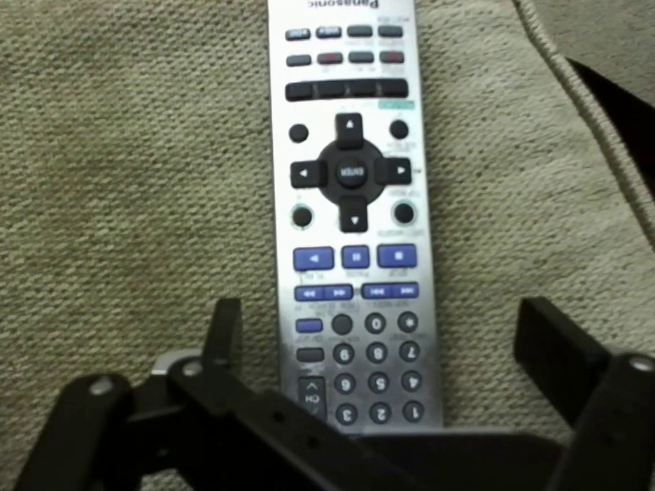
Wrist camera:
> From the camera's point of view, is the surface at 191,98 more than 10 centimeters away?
Yes.
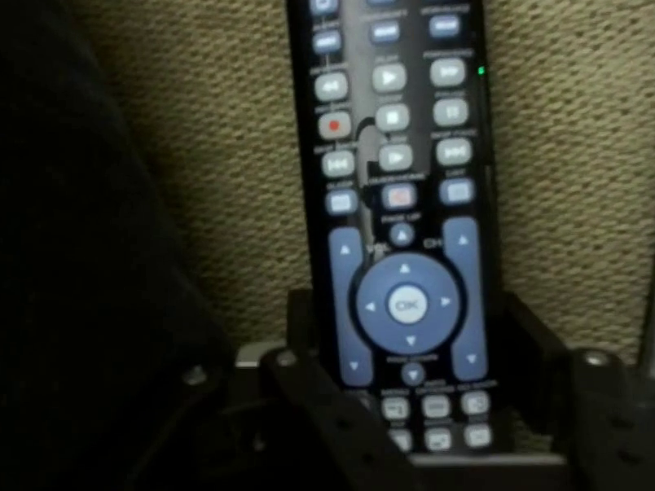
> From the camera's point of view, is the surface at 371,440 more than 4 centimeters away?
Yes.
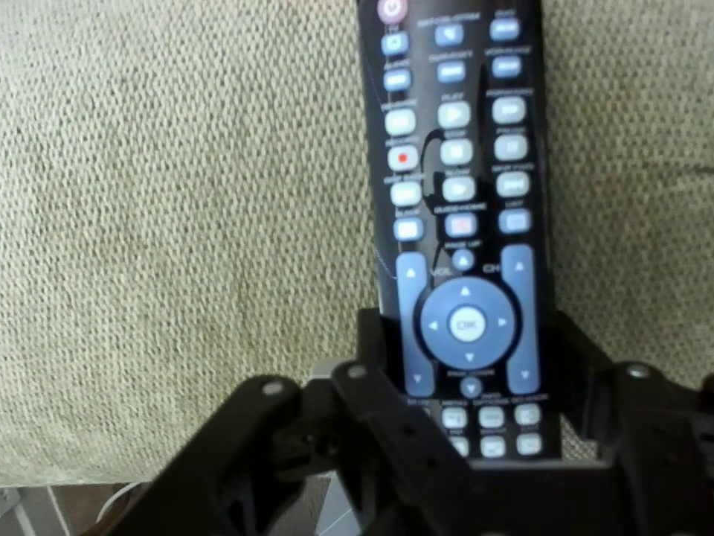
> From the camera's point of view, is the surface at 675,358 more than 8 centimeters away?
Yes.
